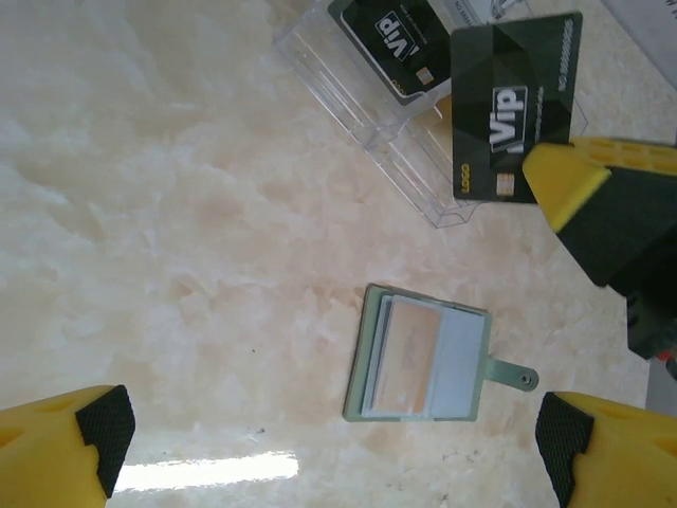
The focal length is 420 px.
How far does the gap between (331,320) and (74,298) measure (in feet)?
0.539

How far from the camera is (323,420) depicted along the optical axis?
0.305 meters

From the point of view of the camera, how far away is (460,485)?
39.5cm

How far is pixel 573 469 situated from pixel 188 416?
0.222 metres

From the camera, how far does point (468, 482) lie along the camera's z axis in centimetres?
40.1

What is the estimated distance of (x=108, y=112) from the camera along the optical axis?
0.222 meters

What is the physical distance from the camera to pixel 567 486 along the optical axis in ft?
0.274

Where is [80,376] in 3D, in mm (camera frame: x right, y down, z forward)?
(-132, 63, 217)

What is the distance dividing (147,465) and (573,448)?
0.233m

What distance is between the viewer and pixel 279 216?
0.922 feet

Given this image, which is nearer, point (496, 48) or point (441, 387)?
point (496, 48)

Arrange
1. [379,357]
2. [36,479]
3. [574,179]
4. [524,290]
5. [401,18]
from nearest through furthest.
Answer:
[36,479]
[574,179]
[401,18]
[379,357]
[524,290]

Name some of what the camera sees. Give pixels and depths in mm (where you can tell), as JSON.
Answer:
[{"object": "clear box", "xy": [365, 131]}, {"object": "dark card", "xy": [515, 111], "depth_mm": 197}]

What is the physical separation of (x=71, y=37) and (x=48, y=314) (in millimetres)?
142

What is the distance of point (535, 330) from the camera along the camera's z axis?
0.461 metres

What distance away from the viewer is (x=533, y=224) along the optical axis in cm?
45.4

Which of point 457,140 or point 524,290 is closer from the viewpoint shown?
point 457,140

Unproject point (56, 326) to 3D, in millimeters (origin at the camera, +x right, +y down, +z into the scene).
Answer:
(-141, 35, 211)
